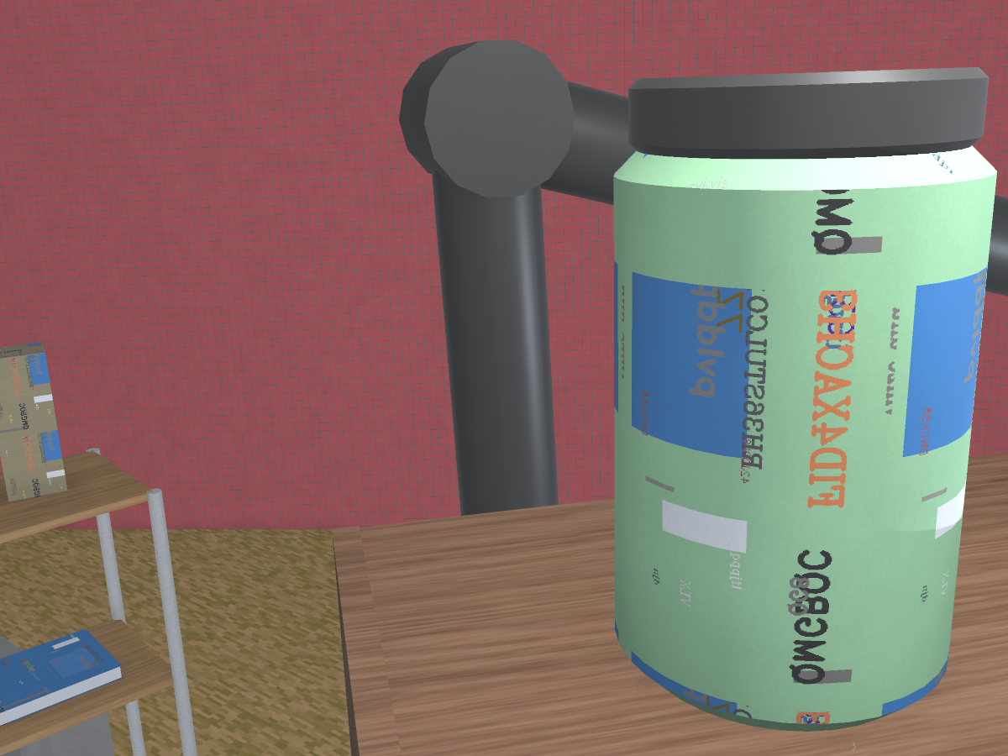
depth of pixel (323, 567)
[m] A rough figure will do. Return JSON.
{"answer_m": 3.6}

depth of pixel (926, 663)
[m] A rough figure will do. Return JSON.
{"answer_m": 0.2}

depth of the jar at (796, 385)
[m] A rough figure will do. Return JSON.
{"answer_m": 0.2}

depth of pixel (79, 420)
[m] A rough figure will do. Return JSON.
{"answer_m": 3.8}

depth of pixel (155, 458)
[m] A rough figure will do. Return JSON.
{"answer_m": 3.9}

